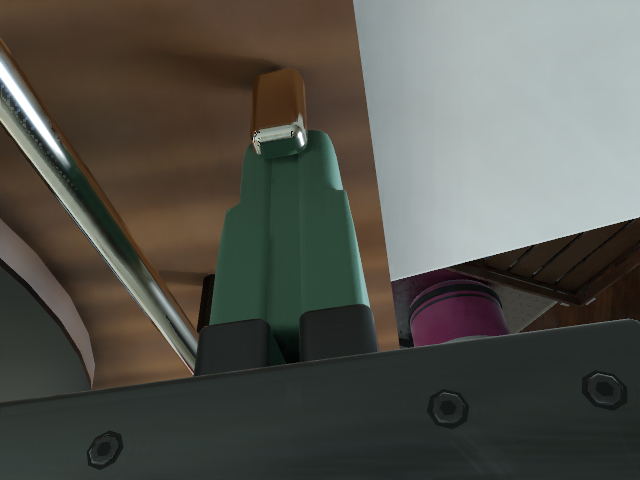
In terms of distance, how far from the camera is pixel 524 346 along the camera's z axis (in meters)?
0.064

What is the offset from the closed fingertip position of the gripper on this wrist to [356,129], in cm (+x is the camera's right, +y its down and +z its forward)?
(1.4, -1.7, 0.5)

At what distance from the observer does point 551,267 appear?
1192mm

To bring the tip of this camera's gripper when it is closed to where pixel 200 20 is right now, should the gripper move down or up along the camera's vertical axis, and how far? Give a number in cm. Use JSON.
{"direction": "up", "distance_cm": 3.6}

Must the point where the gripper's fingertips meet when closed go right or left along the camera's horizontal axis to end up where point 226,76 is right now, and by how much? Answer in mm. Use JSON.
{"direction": "left", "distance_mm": 18}

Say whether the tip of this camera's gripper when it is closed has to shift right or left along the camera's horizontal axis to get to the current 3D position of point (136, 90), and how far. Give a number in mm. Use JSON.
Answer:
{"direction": "left", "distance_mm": 40}

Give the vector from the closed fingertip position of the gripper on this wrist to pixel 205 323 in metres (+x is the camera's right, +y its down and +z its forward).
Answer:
(-0.032, 0.038, 0.031)

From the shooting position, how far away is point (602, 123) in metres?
0.211

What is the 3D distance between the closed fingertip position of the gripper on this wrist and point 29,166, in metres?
0.075

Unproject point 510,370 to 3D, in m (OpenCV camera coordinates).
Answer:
(0.023, 0.016, 0.063)

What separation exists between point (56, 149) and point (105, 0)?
38 millimetres

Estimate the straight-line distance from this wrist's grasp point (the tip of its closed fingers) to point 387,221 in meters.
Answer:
0.122

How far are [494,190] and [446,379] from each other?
0.188m

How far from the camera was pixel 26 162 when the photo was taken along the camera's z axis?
0.138 metres

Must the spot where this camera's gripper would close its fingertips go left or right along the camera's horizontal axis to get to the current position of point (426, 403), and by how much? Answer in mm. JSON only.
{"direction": "right", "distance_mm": 17}

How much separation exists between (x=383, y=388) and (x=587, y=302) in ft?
4.353

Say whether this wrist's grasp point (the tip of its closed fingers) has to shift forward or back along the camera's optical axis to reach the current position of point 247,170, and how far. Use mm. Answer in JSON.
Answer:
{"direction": "back", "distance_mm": 21}

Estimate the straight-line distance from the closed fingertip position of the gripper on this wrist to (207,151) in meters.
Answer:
0.030

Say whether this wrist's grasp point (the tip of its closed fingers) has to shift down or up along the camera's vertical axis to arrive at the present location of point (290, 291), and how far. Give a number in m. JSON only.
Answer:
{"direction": "down", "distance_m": 0.020}

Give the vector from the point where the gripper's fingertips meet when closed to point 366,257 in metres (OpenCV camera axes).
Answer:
(0.020, 0.018, 0.043)
